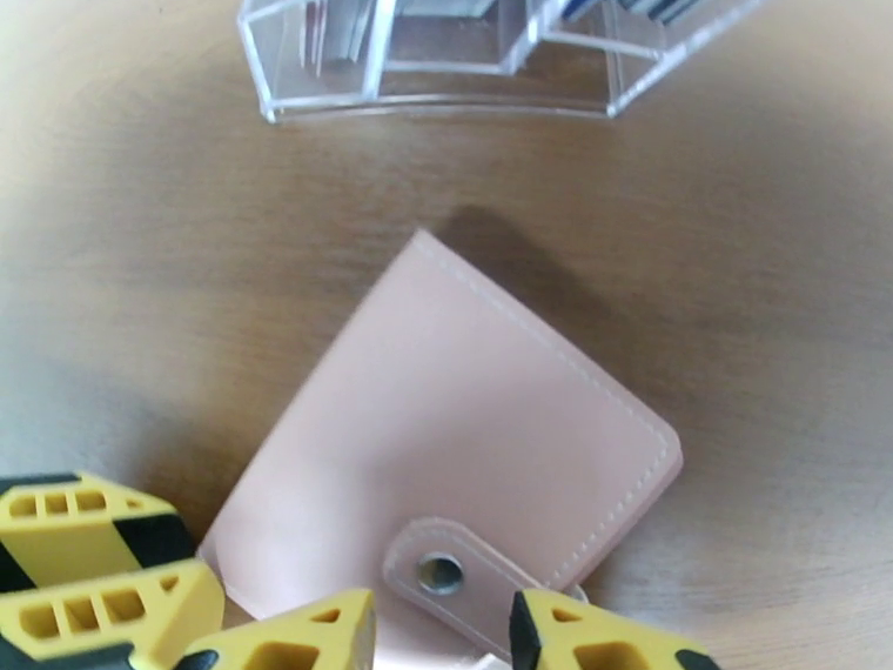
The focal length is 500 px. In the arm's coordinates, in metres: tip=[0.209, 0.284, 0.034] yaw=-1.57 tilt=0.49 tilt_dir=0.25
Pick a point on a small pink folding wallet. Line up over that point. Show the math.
Small pink folding wallet: at (455, 463)
Spot straight below the gripper: (480, 573)
Gap right in the image ≈ -0.006 m
Gap up in the image ≈ 0.024 m
Image right, in the arm's axes = (cos(yaw), sin(yaw)) = (cos(-1.57), sin(-1.57)) = (0.001, -1.000)
Image up, in the arm's axes = (-sin(yaw), cos(yaw)) = (1.000, 0.001)
Move = gap right · image right + gap up · image up = -0.006 · (0.001, -1.000) + 0.024 · (1.000, 0.001) = (0.024, 0.006) m
Target = tip + move = (0.209, 0.284) + (0.024, 0.006) = (0.233, 0.290) m
Length of the move = √(0.024² + 0.006²) = 0.025 m
Lined up already (within 0.02 m)? 0.025 ≥ 0.02, so no
